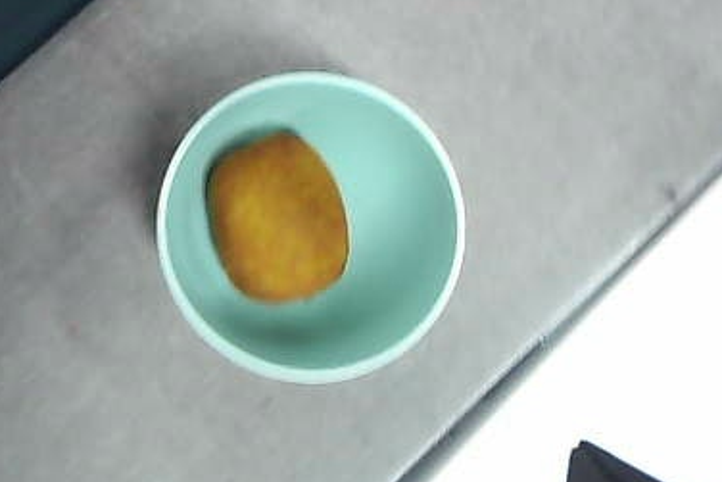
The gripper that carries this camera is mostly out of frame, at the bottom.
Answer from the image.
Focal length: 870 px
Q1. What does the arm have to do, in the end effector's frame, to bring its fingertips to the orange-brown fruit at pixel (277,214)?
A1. right by 0.4 in, then down by 1.3 in, then forward by 9.0 in

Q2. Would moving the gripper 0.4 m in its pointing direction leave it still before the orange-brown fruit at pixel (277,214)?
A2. nope

